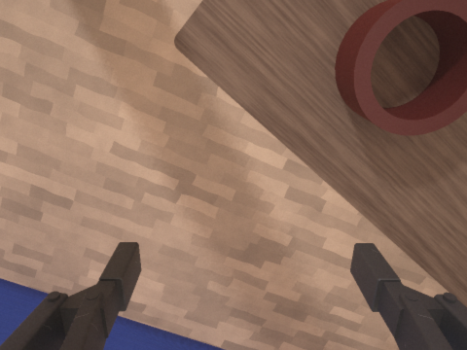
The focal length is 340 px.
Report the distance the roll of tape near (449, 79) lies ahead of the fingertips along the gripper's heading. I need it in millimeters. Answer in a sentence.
Measured along the approach axis, the fingertips are short of the roll of tape near (449, 79) by 133 mm.
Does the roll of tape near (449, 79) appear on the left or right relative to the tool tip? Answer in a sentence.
With the gripper as reference, the roll of tape near (449, 79) sits to the right.
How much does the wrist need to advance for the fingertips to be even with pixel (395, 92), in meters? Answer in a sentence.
Along where the gripper points, the separation between its tips and pixel (395, 92) is 0.157 m.
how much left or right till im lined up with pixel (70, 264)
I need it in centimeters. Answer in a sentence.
Laterally, pixel (70, 264) lies away from the gripper tips by 18.2 cm left.
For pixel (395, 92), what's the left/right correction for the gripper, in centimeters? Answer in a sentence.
Taken left-right from the claw, pixel (395, 92) is located 13.9 cm right.
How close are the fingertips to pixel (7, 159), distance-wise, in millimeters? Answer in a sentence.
Measured at the fingertips, my distance to pixel (7, 159) is 273 mm.
